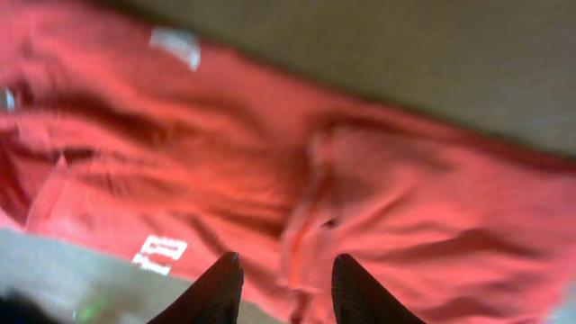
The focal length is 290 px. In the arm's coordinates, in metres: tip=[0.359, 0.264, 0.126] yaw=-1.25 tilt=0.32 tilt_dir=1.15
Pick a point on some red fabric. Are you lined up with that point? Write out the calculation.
Red fabric: at (219, 157)
Where the gripper would land: (326, 176)
Gap right in the picture: about -0.082 m
Gap up in the picture: about 0.009 m
Picture right, in the arm's axes = (cos(yaw), sin(yaw)) = (cos(-1.25), sin(-1.25)) = (0.315, -0.949)
Picture up, in the arm's axes = (-sin(yaw), cos(yaw)) = (0.949, 0.315)
Move = gap right * picture right + gap up * picture up = -0.082 * (0.315, -0.949) + 0.009 * (0.949, 0.315) = (-0.017, 0.081) m
Goal = tip + move = (0.359, 0.264) + (-0.017, 0.081) = (0.342, 0.345) m
Distance to move = sqrt((-0.017)^2 + 0.081^2) = 0.083 m
Lined up (within 0.02 m)? 0.083 >= 0.02, so no
